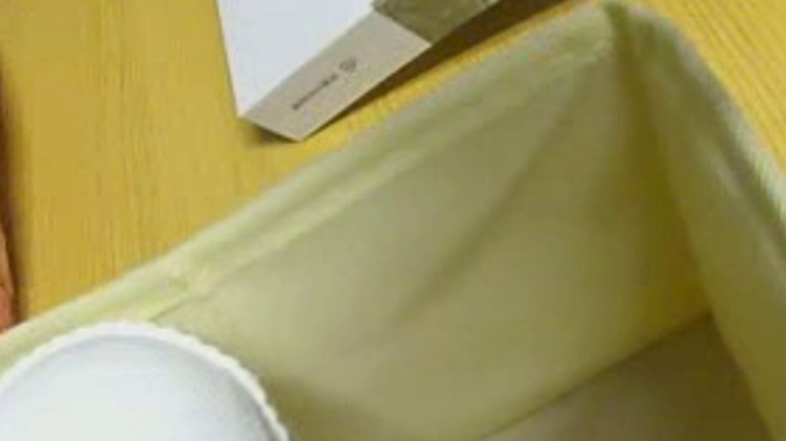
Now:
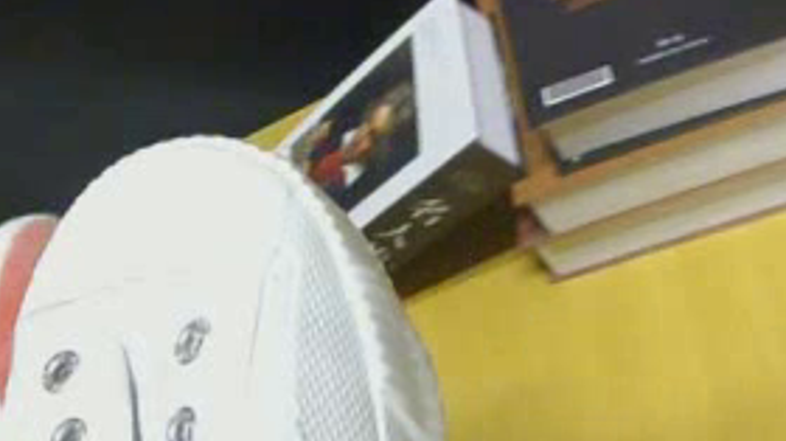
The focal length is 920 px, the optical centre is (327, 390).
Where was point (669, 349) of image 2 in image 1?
out of view
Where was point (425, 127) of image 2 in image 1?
out of view
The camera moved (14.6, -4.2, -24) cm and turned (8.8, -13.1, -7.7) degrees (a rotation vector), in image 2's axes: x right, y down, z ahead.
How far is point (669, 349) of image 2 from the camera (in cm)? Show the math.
In image 1: out of view, so can't triangulate
Depth by eye: about 45.3 cm
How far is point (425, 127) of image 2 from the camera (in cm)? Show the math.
In image 1: out of view, so can't triangulate
Depth by eye: about 48.5 cm
